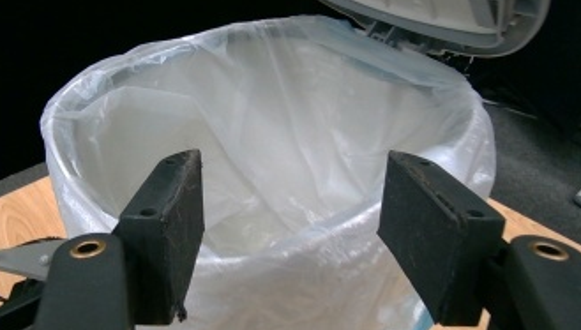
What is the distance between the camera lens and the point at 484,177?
0.648 feet

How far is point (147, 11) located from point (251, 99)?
112.0 centimetres

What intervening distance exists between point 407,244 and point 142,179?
0.215 metres

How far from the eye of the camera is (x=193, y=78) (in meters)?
0.264

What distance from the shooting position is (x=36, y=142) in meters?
1.192

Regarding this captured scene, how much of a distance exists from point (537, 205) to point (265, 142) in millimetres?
1340

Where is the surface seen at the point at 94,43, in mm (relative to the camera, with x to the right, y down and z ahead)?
(-608, -379, 1147)

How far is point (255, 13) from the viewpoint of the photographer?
5.071 ft

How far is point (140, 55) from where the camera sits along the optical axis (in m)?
0.237

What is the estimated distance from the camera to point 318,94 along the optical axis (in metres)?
0.302

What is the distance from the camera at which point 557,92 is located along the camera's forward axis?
4.924 feet

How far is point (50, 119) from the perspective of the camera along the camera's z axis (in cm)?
18.0

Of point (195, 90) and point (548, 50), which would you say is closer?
point (195, 90)

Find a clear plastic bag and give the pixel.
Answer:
(269,122)

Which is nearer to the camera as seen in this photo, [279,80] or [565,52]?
[279,80]

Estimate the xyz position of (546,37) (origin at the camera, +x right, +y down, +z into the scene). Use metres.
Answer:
(0.963, -0.481, 1.518)

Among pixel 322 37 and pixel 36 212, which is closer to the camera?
pixel 322 37
